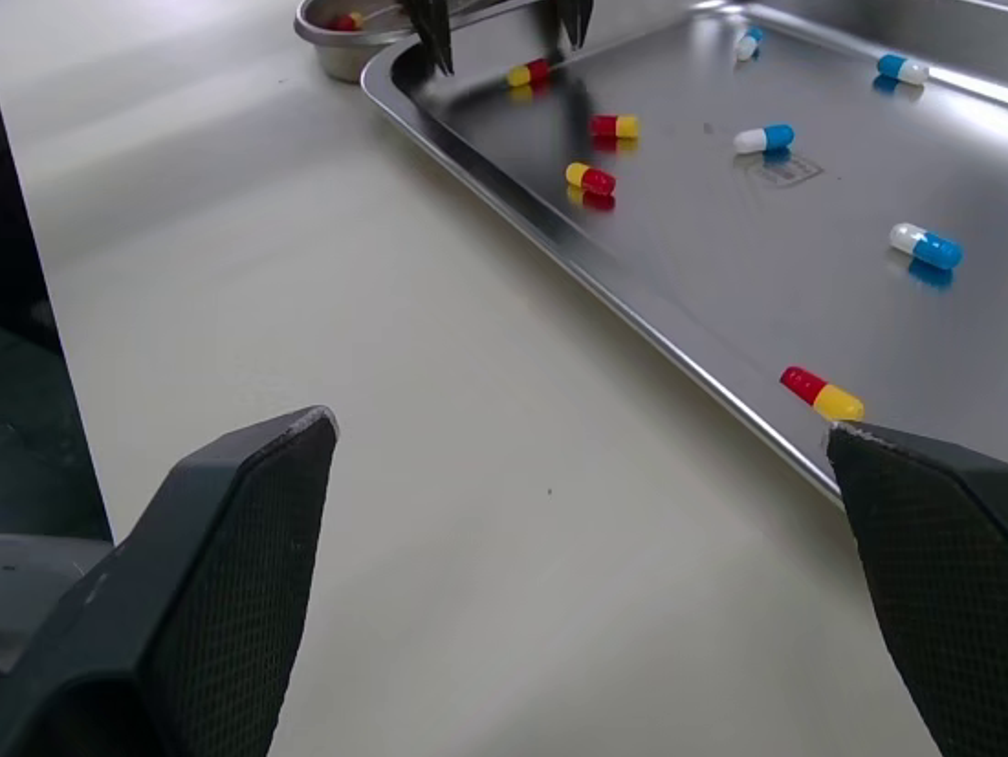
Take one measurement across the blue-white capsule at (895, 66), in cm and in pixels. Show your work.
Actual span ~ 1.9 cm
Endpoints: (878, 62), (927, 76)
Apparent span = sqrt((927 - 878)**2 + (76 - 62)**2) = 51 px
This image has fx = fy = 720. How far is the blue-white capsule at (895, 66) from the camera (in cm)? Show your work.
Distance from the camera = focal length * actual span / apparent span = 720 * 1.9 / 51 = 26.8 cm
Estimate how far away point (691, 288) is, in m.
0.201
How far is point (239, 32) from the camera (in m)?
0.417
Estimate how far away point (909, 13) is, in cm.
27.8
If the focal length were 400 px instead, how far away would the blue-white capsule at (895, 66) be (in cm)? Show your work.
Distance from the camera = focal length * actual span / apparent span = 400 * 1.9 / 51 = 14.9 cm
